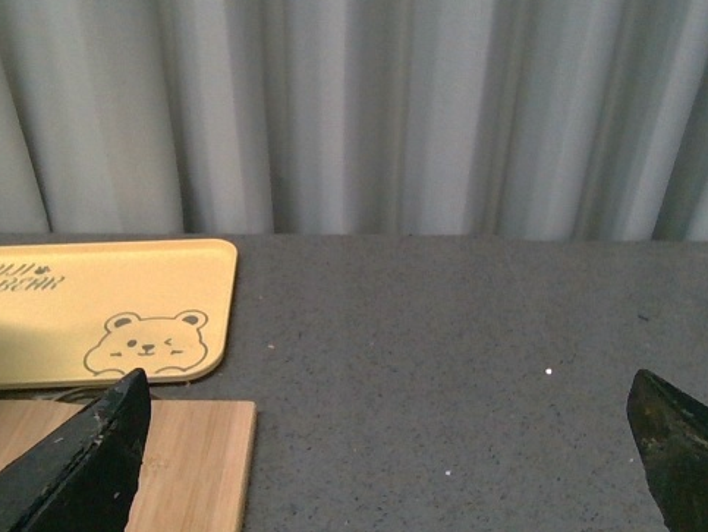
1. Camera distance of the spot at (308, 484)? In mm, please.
396 mm
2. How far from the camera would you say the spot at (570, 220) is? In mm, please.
712 mm
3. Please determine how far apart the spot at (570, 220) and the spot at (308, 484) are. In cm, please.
47.5 cm
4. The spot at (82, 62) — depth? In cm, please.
57.3 cm
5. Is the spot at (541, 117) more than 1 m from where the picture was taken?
no
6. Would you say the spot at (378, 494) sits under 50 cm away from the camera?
yes
